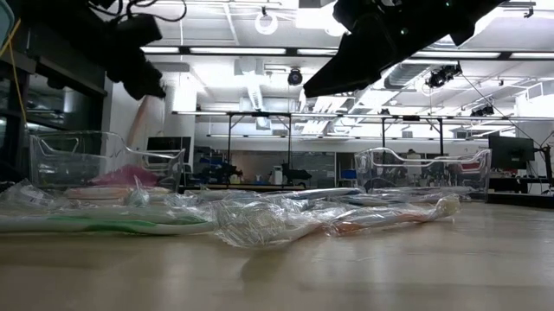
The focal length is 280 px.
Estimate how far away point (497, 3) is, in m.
0.34
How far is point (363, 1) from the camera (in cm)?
33.3
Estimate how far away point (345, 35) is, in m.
0.32
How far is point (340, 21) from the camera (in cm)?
39.6
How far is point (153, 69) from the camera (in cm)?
40.8
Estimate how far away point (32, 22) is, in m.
0.36
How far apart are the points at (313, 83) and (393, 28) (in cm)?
11.5
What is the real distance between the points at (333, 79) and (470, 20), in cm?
17.7
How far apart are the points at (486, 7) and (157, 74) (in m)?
0.44
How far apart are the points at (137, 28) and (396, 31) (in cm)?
36.9
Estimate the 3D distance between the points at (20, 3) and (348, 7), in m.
0.41
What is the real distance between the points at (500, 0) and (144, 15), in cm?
49.6
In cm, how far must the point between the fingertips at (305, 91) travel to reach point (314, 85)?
3.6
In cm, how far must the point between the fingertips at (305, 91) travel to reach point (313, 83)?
3.6
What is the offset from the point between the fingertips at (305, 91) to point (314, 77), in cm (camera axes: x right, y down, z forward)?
0.7, -0.9, -3.8
